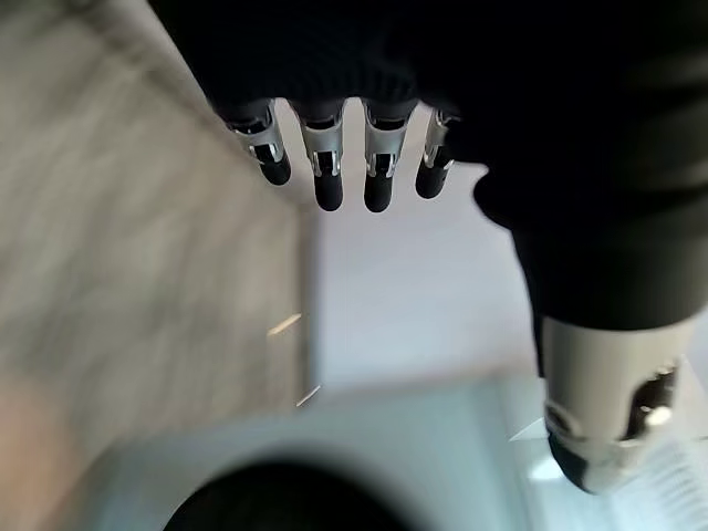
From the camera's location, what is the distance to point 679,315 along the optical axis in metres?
0.06

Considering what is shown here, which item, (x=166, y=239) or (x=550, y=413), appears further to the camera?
(x=166, y=239)

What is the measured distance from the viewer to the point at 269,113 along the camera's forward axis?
0.323ft

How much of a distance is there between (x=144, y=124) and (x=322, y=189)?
37.48 inches

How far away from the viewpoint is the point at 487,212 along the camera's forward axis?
0.252 feet

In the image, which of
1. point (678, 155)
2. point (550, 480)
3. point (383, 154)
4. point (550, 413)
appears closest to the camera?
point (678, 155)

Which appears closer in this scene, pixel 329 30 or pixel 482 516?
pixel 329 30

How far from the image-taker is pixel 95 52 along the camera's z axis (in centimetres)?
82.1

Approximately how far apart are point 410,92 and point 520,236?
37 mm

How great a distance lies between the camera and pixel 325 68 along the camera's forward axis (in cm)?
5.6

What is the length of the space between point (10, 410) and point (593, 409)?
745 millimetres

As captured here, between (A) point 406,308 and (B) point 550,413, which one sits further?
(A) point 406,308

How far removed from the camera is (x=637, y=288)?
6.1cm

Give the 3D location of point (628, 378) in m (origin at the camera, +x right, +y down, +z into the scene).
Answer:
(0.056, 0.020, 0.072)

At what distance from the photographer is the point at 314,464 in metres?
0.38

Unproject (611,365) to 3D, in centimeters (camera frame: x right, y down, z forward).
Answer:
(5.2, 1.7, 7.2)

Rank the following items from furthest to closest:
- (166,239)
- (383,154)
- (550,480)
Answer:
(166,239), (550,480), (383,154)

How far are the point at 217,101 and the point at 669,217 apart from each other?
0.284 ft

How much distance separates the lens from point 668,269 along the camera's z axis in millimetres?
58

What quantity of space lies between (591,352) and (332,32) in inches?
3.03

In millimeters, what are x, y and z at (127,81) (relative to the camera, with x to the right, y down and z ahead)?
(-595, -519, 875)

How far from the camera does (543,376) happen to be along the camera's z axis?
93mm
